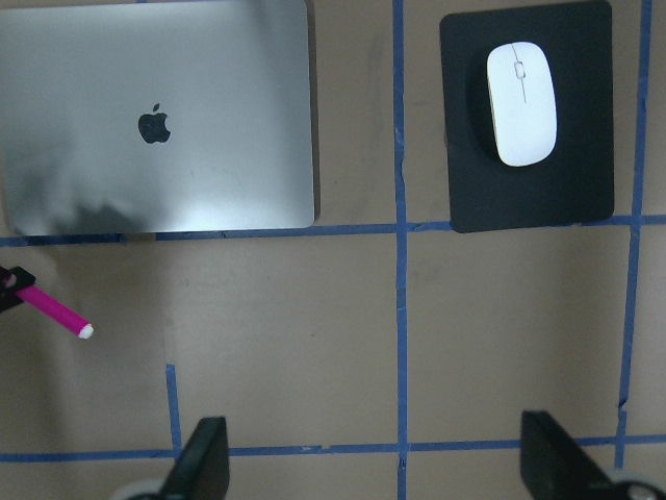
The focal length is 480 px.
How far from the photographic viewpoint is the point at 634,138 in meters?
0.48

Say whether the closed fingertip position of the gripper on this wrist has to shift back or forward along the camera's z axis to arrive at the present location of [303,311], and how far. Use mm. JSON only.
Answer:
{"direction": "forward", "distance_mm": 346}

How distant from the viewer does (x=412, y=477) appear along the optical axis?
536mm

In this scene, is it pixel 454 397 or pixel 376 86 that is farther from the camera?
pixel 454 397

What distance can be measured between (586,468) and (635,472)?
543 millimetres

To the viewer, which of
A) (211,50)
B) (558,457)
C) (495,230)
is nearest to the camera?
(558,457)

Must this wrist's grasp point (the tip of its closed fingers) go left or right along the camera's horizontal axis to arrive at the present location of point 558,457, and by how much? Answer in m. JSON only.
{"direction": "right", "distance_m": 0.044}

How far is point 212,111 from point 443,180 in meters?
0.24

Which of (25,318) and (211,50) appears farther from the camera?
(25,318)

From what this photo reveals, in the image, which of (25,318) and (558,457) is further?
(25,318)

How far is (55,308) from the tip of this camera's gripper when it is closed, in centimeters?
34.3

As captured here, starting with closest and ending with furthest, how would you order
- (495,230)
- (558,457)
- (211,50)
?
1. (558,457)
2. (211,50)
3. (495,230)

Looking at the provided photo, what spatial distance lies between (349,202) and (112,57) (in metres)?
0.27

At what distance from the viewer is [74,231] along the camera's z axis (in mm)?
487

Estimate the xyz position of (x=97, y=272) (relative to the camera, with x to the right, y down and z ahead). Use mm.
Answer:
(-245, 23, 499)

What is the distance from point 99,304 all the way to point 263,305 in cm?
17.2

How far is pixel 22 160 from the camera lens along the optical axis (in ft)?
1.56

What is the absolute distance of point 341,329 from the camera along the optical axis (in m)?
0.51

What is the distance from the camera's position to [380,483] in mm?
537

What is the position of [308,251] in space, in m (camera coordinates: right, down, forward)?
(-0.027, 0.002, 0.496)

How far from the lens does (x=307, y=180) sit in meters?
0.48

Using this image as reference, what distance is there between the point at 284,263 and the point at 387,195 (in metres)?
0.12

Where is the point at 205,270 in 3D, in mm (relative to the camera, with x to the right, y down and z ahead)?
(-134, 21, 499)

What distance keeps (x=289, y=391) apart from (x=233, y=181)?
22.9 centimetres

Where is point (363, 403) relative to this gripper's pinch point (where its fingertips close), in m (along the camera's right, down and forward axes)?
(0.019, 0.108, 0.362)

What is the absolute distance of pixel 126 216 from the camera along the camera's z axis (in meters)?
0.48

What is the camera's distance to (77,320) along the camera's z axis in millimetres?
400
